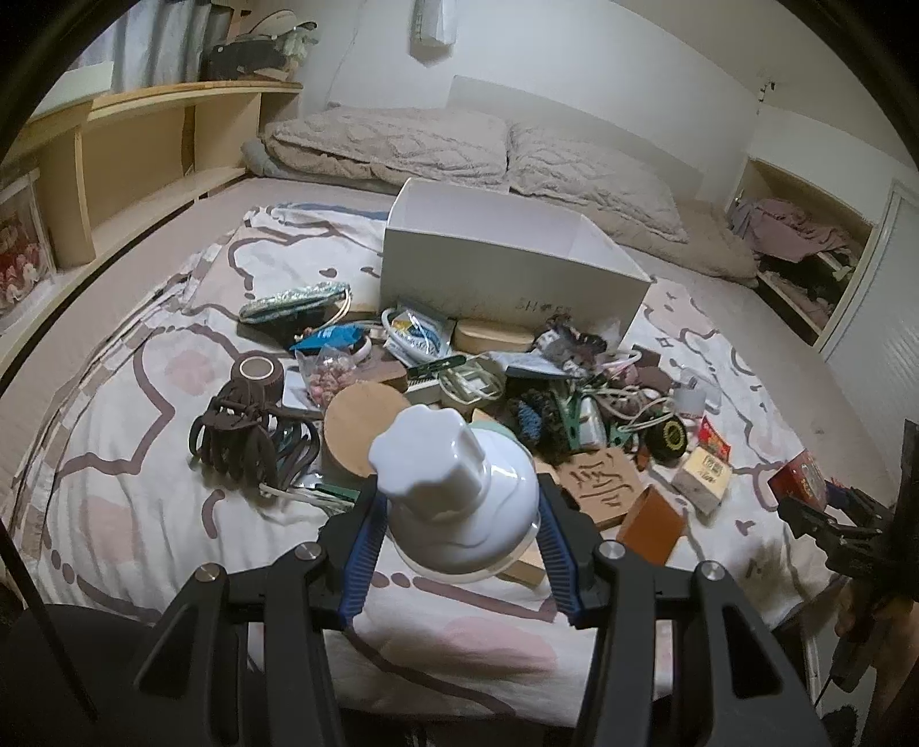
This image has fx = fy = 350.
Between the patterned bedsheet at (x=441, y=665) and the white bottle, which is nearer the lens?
the white bottle
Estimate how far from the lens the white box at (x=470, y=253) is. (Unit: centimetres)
approximately 32.8 centimetres
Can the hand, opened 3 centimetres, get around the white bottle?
no
